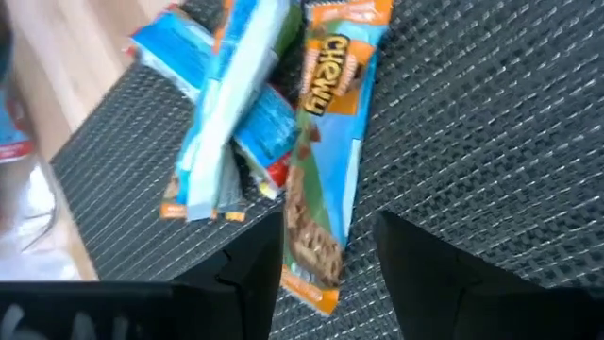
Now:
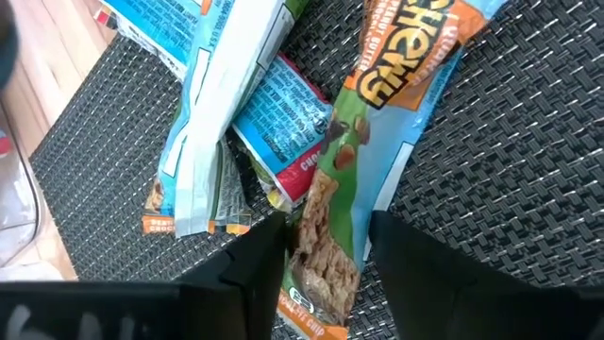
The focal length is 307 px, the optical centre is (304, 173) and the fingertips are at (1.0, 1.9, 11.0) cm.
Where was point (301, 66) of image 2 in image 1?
[282, 88]
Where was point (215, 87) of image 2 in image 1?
[222, 106]
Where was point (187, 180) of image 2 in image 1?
[198, 176]
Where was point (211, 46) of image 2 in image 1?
[220, 77]
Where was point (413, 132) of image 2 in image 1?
[358, 130]
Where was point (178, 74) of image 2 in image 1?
[188, 93]
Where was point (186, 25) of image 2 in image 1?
[198, 59]
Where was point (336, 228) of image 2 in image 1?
[314, 209]
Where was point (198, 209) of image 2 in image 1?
[206, 198]
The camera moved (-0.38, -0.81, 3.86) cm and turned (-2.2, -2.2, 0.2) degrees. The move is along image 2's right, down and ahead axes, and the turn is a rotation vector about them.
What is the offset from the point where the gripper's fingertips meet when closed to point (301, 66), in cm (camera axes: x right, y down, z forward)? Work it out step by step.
In image 1: (282, 88)
Lens distortion: small, but the point shifts too little to triangulate reliably
Estimated depth: about 11.2 cm
Right of the camera = (x - centre x) * depth / focal length = (301 - 304) * 11.2 / 307 = -0.1 cm
Down from the camera = (y - centre y) * depth / focal length = (66 - 173) * 11.2 / 307 = -3.9 cm
From the fingertips = (right, down, depth) - fingertips = (-0.1, -3.9, 11.2) - (1.0, 1.9, 11.0) = (-1.1, -5.8, 0.2) cm
Is that point where the fingertips would close? no
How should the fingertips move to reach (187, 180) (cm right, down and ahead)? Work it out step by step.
In image 1: (198, 176)
Lens distortion: small
Without the rotation = (198, 176) rotated by (2.2, 2.2, -0.2) degrees = (211, 165)
Disparity in x = 211 - 187 = 24 px
Pixels from centre = 211 - 304 = -93 px
Depth = (focal length * move right - pixels from centre * move ahead) / disparity = (307 * (-0.38) - (-93) * 3.86) / 24 = (-116.66 - (-358.98)) / 24 = 242.32 / 24 = 10.1 cm
Right of the camera = (x - centre x) * depth / focal length = (187 - 304) * 10.1 / 307 = -3.8 cm
Down from the camera = (y - centre y) * depth / focal length = (180 - 173) * 10.1 / 307 = 0.2 cm
From the fingertips = (right, down, depth) - fingertips = (-3.8, 0.2, 10.1) - (1.0, 1.9, 11.0) = (-4.8, -1.7, -0.9) cm
Is that point where the fingertips would close? no
